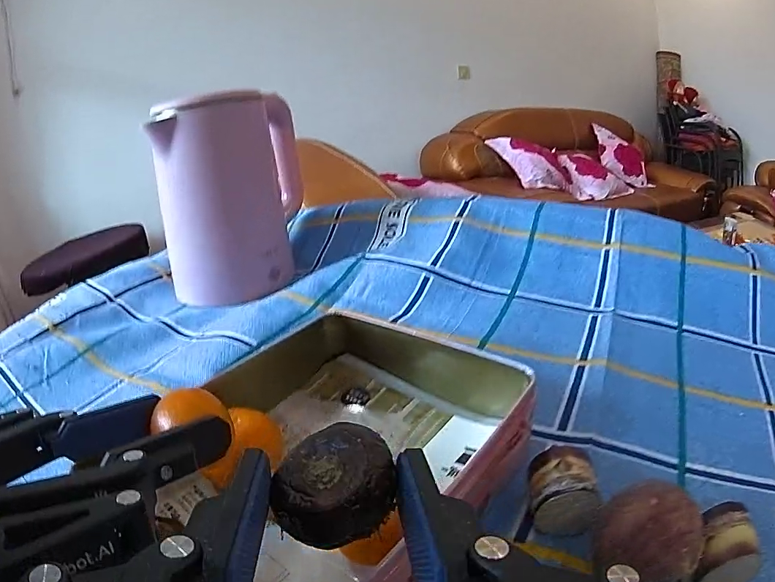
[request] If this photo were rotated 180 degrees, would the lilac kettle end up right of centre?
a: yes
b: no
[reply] a
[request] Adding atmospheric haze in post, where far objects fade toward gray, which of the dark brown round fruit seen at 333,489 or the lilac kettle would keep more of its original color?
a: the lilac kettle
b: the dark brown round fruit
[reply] b
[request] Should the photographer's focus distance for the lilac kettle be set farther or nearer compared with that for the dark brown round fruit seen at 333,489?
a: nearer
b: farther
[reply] b
